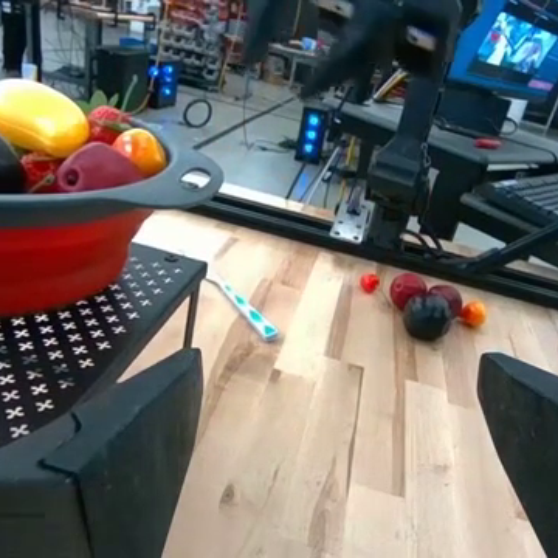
| lateral correction for the red strawberry near (39,165) | left |
| lateral correction for the teal-handled knife | left |
| lateral correction for the small red fruit near (408,285) | right |
